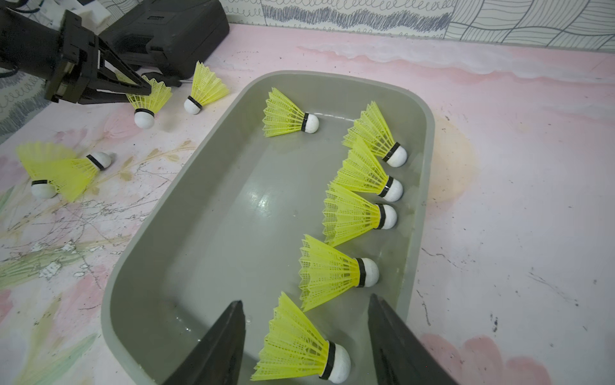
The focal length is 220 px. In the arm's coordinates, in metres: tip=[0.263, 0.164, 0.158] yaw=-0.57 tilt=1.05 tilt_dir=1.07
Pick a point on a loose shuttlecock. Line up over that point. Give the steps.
Loose shuttlecock: pixel (299, 349)
Spot straight below the gripper: (321, 327)
Gap right in the picture ≈ -0.016 m
Gap up in the picture ≈ -0.016 m
Picture right, in the arm's axes = (cos(yaw), sin(yaw)) = (cos(-0.57), sin(-0.57)) = (0.842, -0.540)
Picture up, in the arm's axes = (-sin(yaw), cos(yaw)) = (0.540, 0.842)
Move = gap right * picture right + gap up * picture up = -0.016 * (0.842, -0.540) + (-0.016) * (0.540, 0.842) = (-0.022, -0.005) m
Goal = tip + move = (0.263, 0.164) + (-0.022, -0.005) = (0.241, 0.159) m
Length of the move = sqrt((-0.022)^2 + (-0.005)^2) = 0.023 m
Already lined up (within 0.02 m)? 0.023 >= 0.02, so no
